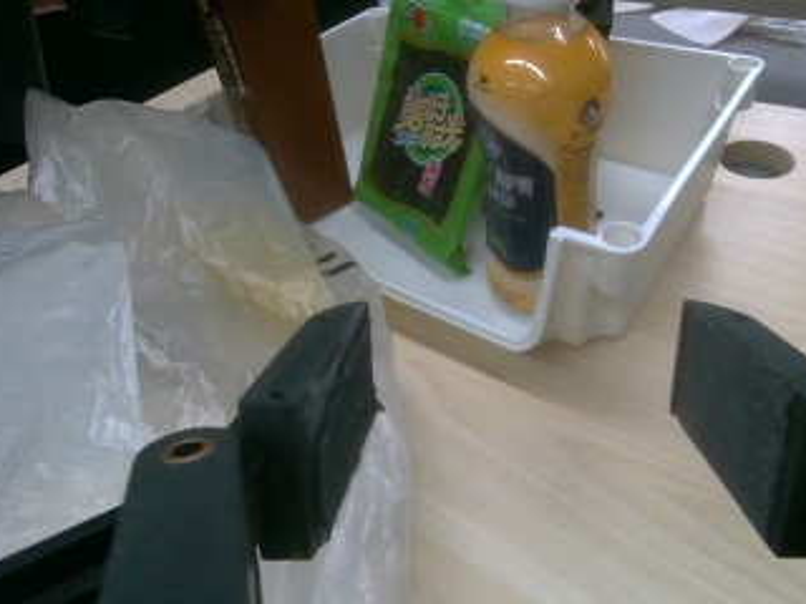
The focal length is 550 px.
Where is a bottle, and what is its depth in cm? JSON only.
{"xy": [535, 139], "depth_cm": 21.5}
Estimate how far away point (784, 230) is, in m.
0.325
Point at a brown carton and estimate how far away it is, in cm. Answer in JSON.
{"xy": [275, 101], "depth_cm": 30.6}
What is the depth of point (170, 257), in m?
0.210
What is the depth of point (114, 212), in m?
0.212
